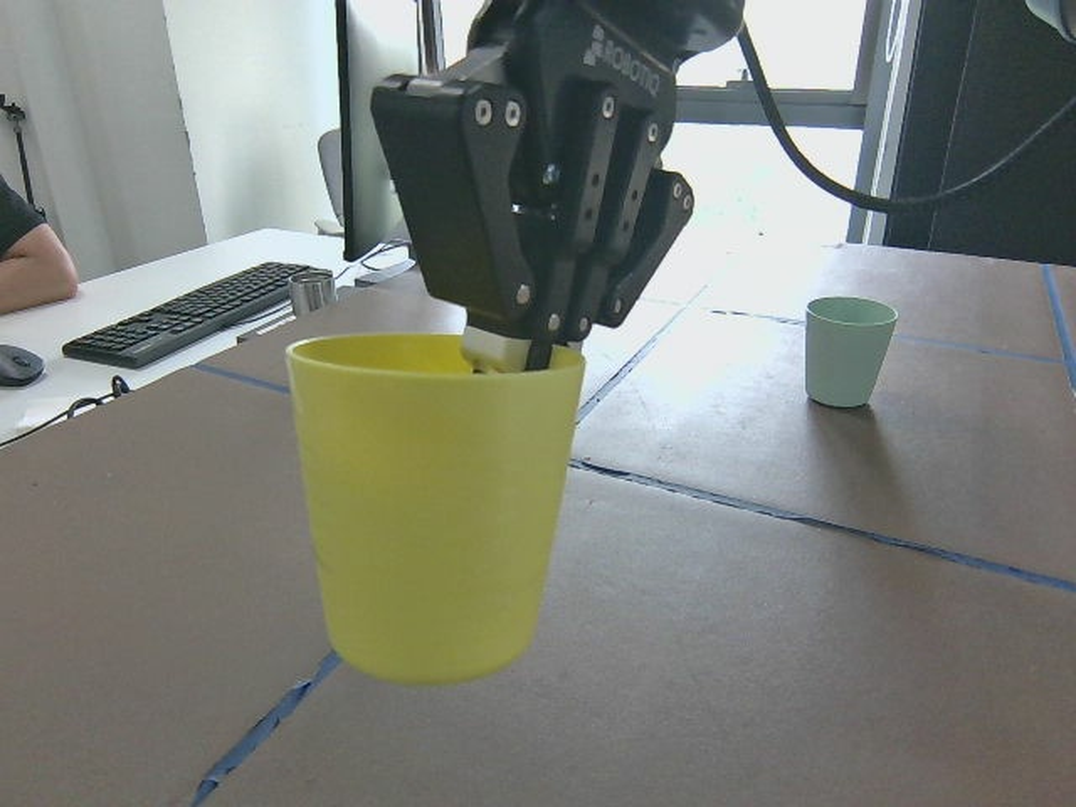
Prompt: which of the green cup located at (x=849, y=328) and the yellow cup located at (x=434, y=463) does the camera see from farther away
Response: the green cup

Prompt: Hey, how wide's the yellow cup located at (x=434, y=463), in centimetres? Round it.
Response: 8 centimetres

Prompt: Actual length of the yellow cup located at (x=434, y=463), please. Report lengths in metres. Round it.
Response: 0.12 metres

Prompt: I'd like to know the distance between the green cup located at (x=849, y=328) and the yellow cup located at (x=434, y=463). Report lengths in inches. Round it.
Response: 20 inches

